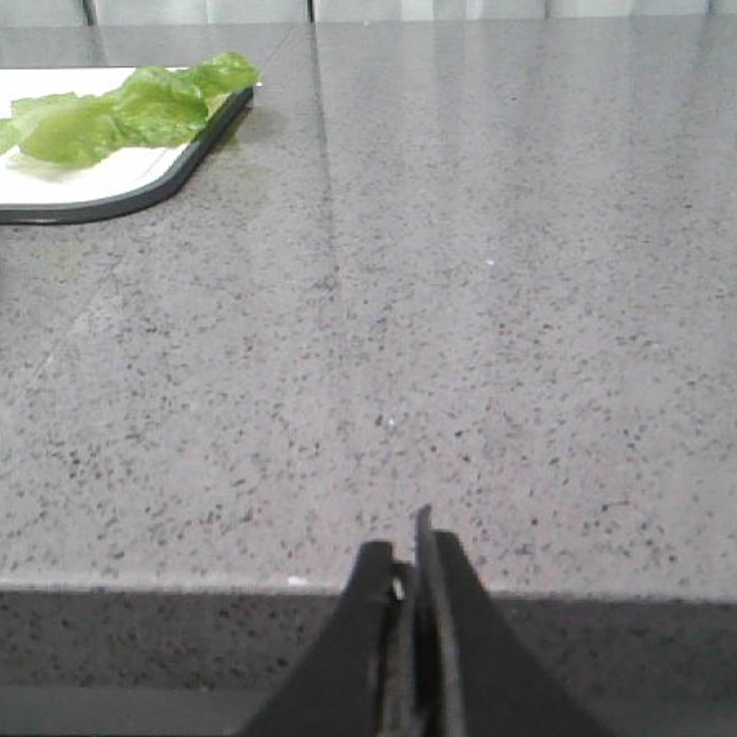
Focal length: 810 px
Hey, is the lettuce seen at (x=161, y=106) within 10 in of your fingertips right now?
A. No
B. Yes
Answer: A
